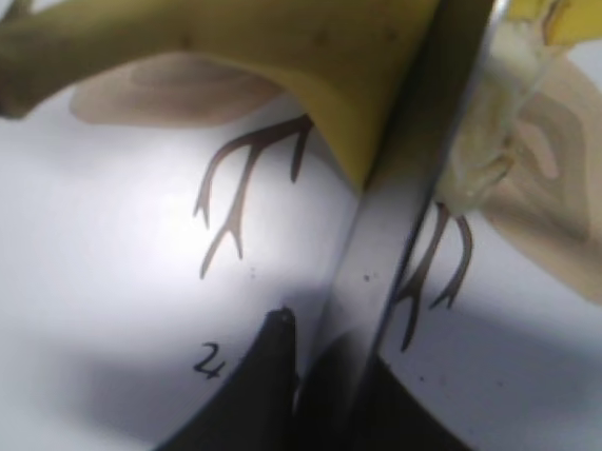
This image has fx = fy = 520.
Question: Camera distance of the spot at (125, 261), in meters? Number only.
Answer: 0.119

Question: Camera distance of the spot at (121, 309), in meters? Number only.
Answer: 0.120

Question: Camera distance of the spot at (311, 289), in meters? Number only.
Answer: 0.120

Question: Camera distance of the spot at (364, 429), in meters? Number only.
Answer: 0.074

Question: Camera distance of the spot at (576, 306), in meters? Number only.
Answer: 0.120

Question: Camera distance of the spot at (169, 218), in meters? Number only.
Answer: 0.118

